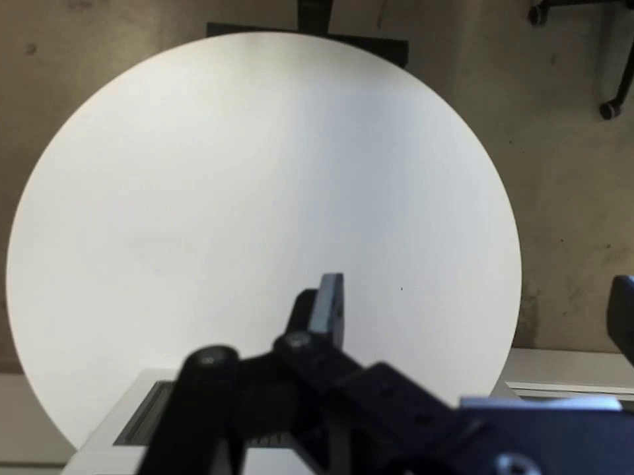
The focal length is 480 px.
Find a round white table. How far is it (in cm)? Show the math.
Position in the image: (257, 198)
Endpoints: (6, 290), (502, 184)
Size in the image = √((502 - 6)² + (290 - 184)²) = 507 px
True size ≈ 86.4 cm
Distance = focal length × true size / size in the image = 480 × 86.4 / 507 = 81.8 cm
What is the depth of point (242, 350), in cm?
85.1
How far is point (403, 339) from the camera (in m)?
0.903
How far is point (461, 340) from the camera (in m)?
0.930
